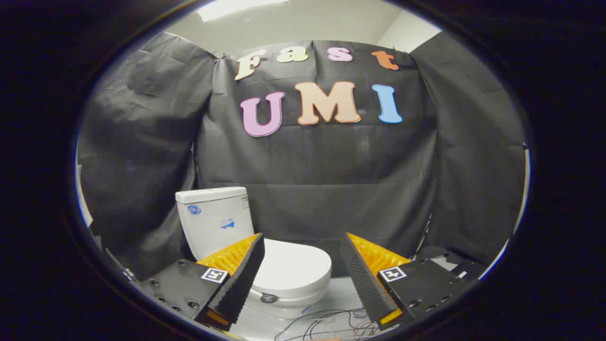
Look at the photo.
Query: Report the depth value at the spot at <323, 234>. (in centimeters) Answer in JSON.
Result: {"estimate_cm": 85}
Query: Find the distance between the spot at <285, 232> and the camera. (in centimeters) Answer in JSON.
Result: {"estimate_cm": 88}
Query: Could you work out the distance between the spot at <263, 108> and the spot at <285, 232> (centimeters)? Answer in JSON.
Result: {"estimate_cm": 86}
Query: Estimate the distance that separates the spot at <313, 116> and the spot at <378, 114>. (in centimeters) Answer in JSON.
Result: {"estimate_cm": 37}
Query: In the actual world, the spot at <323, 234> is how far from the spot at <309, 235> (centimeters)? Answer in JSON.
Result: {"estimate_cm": 8}
